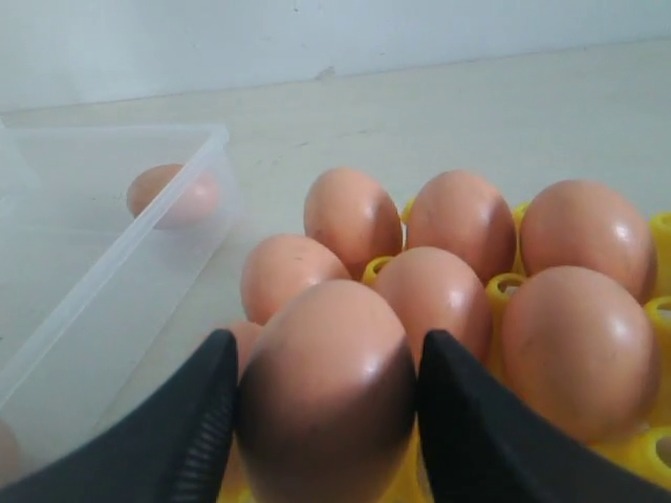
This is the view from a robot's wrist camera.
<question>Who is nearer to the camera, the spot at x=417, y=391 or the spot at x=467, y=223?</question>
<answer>The spot at x=417, y=391.</answer>
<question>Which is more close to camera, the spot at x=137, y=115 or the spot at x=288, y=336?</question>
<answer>The spot at x=288, y=336.</answer>
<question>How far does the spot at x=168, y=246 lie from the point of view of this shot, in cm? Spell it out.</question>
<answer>Twenty-seven centimetres.</answer>
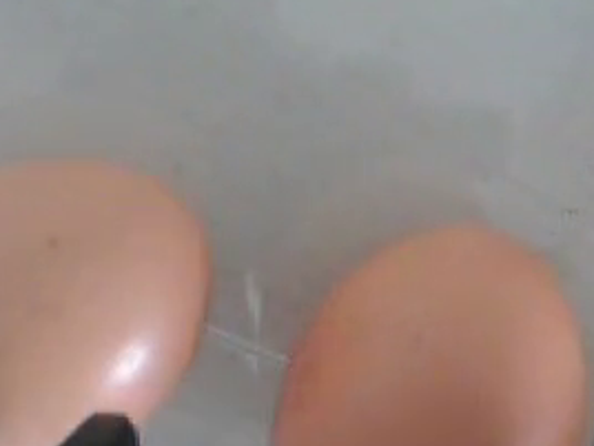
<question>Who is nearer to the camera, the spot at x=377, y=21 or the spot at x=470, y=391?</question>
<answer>The spot at x=470, y=391.</answer>
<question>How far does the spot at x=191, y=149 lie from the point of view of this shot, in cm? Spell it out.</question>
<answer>Sixteen centimetres.</answer>
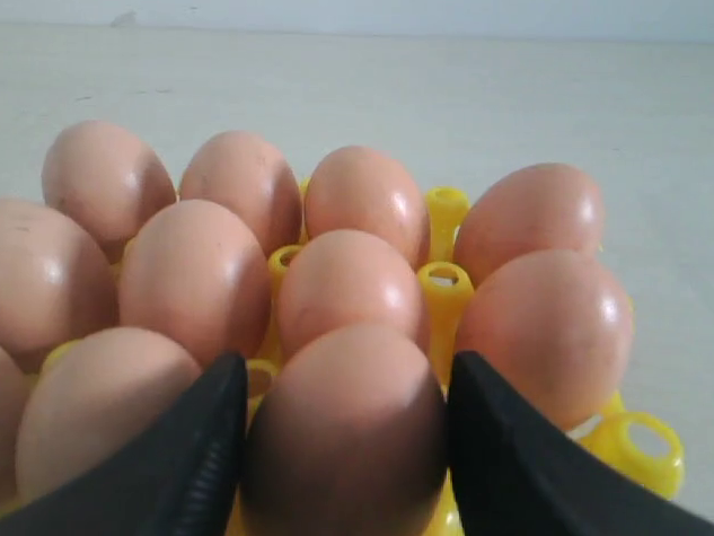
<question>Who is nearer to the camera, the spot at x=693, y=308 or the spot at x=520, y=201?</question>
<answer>The spot at x=520, y=201.</answer>
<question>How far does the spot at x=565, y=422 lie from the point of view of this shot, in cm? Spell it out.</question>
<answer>Fourteen centimetres.</answer>
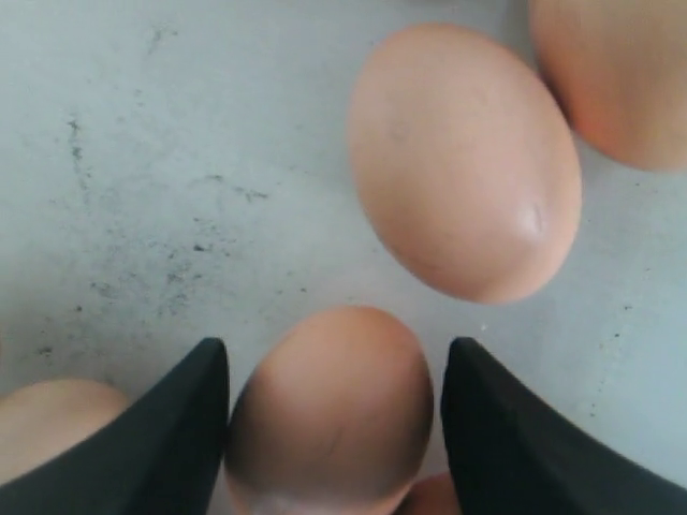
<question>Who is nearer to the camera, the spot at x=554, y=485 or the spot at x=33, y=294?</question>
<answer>The spot at x=554, y=485.</answer>
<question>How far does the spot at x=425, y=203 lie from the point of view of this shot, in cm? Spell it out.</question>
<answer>Ten centimetres.</answer>
